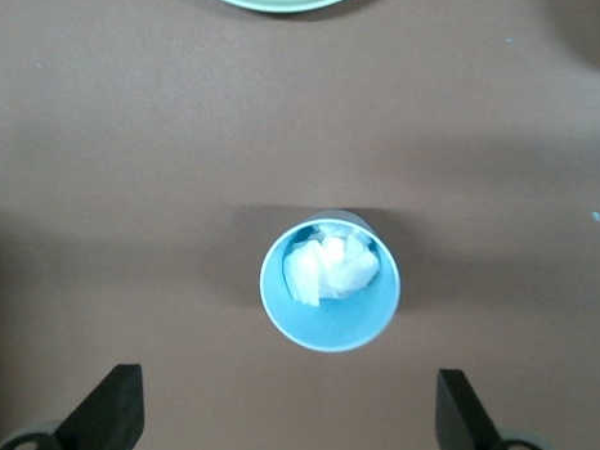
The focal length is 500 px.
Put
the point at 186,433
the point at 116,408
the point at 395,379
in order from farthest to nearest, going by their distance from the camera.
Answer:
the point at 186,433 → the point at 395,379 → the point at 116,408

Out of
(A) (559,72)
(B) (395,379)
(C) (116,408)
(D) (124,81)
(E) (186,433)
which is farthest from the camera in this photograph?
(E) (186,433)

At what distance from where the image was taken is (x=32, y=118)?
360 millimetres

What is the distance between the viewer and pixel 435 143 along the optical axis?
33.3cm

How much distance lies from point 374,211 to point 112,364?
0.236 m

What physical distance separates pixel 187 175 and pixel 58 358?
0.183 meters

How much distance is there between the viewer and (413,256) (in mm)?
352

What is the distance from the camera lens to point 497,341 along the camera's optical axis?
1.177 feet

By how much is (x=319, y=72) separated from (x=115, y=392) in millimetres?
252

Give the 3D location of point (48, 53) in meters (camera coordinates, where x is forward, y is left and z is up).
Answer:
(0.348, 0.174, 0.120)

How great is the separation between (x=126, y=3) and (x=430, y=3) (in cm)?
20.2

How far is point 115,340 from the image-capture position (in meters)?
0.393

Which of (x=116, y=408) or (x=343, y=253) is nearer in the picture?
(x=116, y=408)

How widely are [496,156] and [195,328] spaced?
25.2 cm

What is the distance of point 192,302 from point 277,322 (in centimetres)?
11.2

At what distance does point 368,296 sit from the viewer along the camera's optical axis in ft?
1.037

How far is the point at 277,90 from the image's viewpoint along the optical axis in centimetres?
33.6

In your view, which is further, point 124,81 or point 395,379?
point 395,379

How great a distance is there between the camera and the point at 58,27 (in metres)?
0.343

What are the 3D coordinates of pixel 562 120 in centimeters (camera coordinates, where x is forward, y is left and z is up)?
(31.9, -17.4, 7.0)

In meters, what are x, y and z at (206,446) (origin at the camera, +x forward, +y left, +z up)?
(0.406, 0.074, -0.177)

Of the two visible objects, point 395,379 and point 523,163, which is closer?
point 523,163

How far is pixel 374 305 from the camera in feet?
1.000
